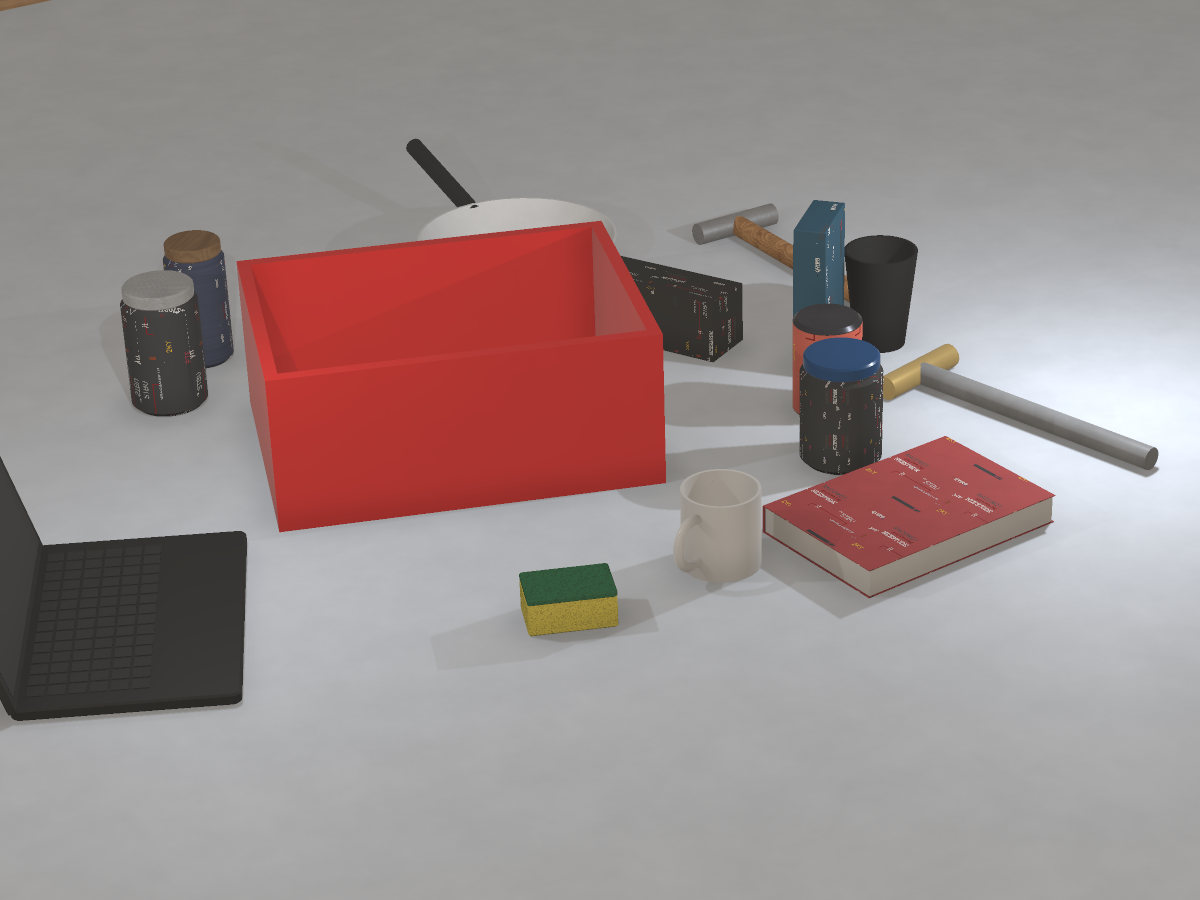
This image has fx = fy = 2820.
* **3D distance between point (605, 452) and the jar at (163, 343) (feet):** 1.7
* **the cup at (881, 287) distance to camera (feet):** 10.2
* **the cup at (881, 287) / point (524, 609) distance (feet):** 2.2
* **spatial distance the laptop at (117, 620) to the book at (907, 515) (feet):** 2.5
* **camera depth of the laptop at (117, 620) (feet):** 8.8
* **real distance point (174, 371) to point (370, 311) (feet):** 0.7
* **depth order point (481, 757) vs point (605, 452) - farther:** point (605, 452)
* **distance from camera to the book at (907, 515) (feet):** 9.1
